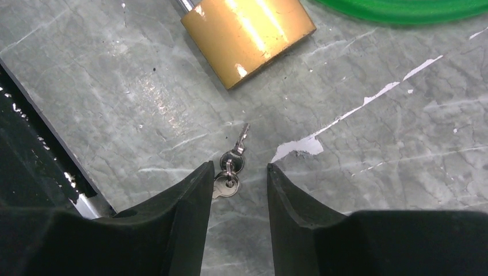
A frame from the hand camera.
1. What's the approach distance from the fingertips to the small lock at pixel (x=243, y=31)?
Close to 1.6 in.
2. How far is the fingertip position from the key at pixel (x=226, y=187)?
Looks like 0.6 in.
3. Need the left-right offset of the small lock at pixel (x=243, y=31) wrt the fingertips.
0.1 in to the right.
